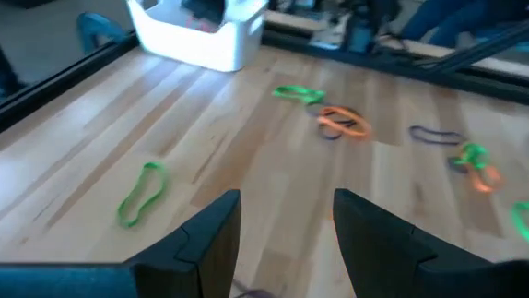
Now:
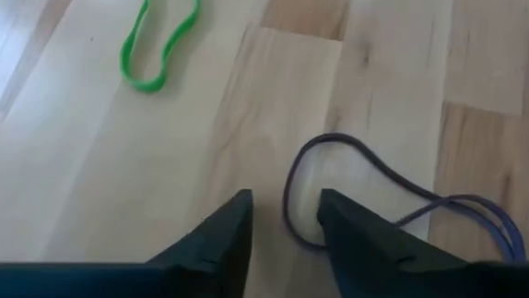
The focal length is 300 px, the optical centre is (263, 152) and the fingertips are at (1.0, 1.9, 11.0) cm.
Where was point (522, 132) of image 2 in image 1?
[295, 268]
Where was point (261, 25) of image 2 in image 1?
[190, 203]
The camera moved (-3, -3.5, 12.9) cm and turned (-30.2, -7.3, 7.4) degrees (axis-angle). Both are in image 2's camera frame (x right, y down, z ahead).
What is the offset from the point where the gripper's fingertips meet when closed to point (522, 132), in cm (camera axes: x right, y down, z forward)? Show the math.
Same point in image 1: (295, 268)
Lens distortion: small
Without the rotation = (295, 268) rotated by (30.2, 7.3, -7.4) degrees = (337, 98)
Parallax in x = 337 − 522 = -185 px
Pixels from centre = 337 − 263 = 74 px
Depth = (focal length × move right − pixels from centre × move ahead) / parallax = (300 × (-3) − 74 × 12.9) / (-185) = (-900 − 954.6) / (-185) = -1854.6 / (-185) = 10.0 cm
Right of the camera = (x − centre x) × depth / focal length = (522 − 263) × 10.0 / 300 = 8.6 cm
Down from the camera = (y − centre y) × depth / focal length = (132 − 152) × 10.0 / 300 = -0.7 cm
From the fingertips = (right, down, depth) − fingertips = (8.6, -0.7, 10.0) − (1.0, 1.9, 11.0) = (7.6, -2.6, -1.0) cm
Between the fingers? no
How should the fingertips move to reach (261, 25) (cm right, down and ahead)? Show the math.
Same point in image 1: (190, 203)
Lens distortion: small
Without the rotation = (190, 203) rotated by (30.2, 7.3, -7.4) degrees = (225, 47)
Parallax in x = 225 − 261 = -36 px
Pixels from centre = 225 − 263 = -38 px
Depth = (focal length × move right − pixels from centre × move ahead) / parallax = (300 × (-3) − (-38) × 12.9) / (-36) = (-900 − (-490.2)) / (-36) = -409.8 / (-36) = 11.4 cm
Right of the camera = (x − centre x) × depth / focal length = (261 − 263) × 11.4 / 300 = -0.1 cm
Down from the camera = (y − centre y) × depth / focal length = (25 − 152) × 11.4 / 300 = -4.8 cm
From the fingertips = (right, down, depth) − fingertips = (-0.1, -4.8, 11.4) − (1.0, 1.9, 11.0) = (-1.1, -6.7, 0.4) cm
Between the fingers? no
